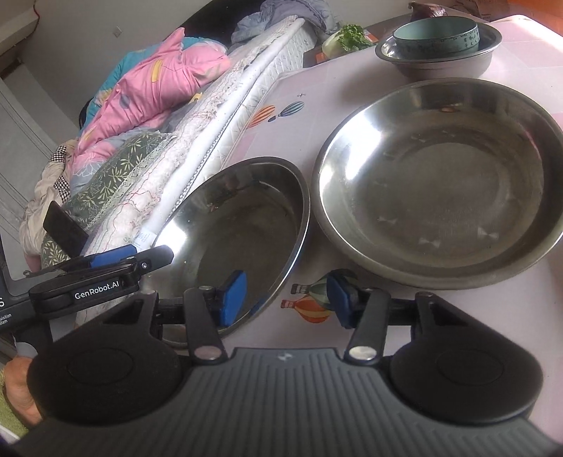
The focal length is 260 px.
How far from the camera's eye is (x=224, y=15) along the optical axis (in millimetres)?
1426

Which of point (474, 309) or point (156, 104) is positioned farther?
point (156, 104)

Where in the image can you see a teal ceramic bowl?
(436, 35)

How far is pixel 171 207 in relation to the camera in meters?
0.413

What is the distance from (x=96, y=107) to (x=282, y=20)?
1018 millimetres

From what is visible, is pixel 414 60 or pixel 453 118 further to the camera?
pixel 414 60

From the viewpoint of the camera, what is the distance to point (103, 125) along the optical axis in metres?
0.670

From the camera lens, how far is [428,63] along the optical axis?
0.662ft

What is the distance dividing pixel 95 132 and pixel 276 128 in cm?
69.4

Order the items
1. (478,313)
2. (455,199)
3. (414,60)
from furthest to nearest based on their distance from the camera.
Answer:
1. (414,60)
2. (455,199)
3. (478,313)

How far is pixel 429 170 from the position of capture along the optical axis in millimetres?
180

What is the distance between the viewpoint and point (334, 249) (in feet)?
0.620

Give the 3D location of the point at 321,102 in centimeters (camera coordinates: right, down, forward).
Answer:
(5.2, -16.1, 34.9)

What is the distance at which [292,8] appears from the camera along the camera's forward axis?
1.117 m

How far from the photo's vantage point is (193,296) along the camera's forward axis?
8.5 centimetres

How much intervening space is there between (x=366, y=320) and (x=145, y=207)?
1.169 ft

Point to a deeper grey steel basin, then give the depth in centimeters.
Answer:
(440, 67), 19.9 centimeters

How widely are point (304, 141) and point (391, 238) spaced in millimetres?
177

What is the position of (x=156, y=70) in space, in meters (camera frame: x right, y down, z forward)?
(-0.401, -0.450, 0.659)
